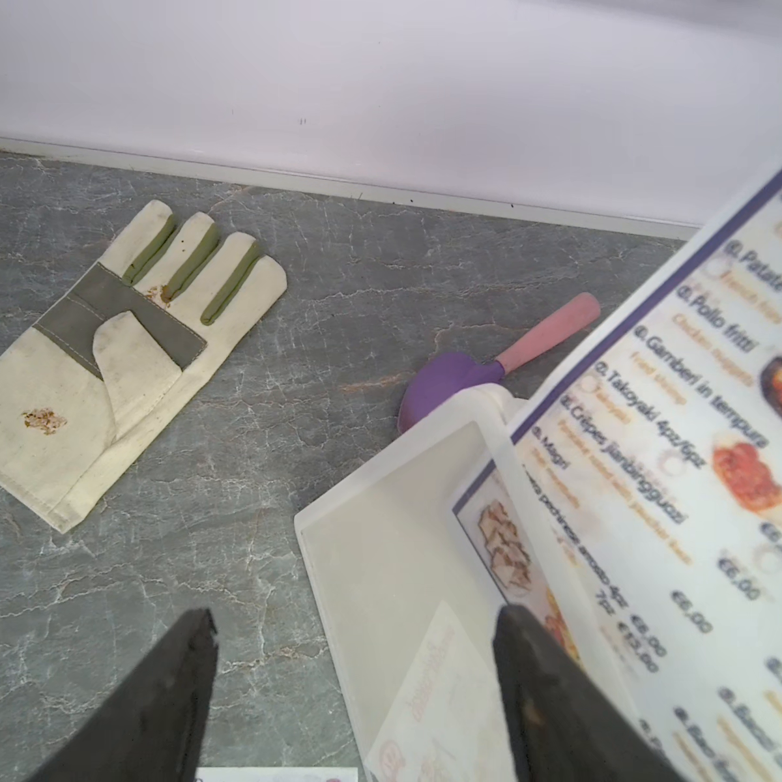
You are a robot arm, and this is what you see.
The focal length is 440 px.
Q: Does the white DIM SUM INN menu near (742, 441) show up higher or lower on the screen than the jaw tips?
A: Higher
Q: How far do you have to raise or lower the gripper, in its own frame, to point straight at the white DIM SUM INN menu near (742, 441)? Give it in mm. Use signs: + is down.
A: -27
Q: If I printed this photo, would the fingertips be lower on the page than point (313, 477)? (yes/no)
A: Yes
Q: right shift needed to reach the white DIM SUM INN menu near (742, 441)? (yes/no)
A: Yes
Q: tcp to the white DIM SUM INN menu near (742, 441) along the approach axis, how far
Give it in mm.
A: 29
